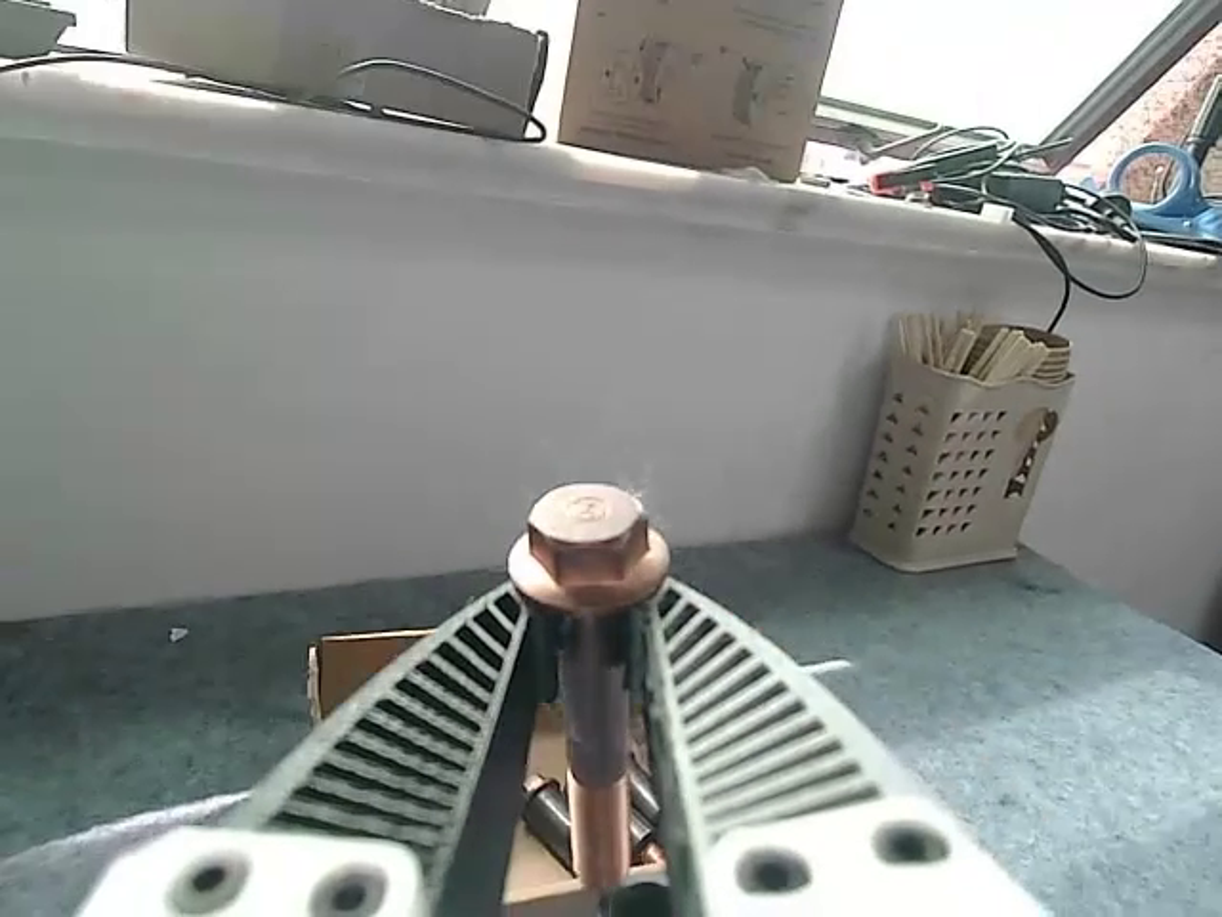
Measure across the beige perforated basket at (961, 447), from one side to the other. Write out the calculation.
Real size ≈ 13.9 cm
Edges: (873, 445), (1035, 484)
Size in the image = √((1035 − 873)² + (484 − 445)²) = 167 px
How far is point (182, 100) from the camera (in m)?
0.35
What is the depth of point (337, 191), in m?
0.43
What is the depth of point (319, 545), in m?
0.51
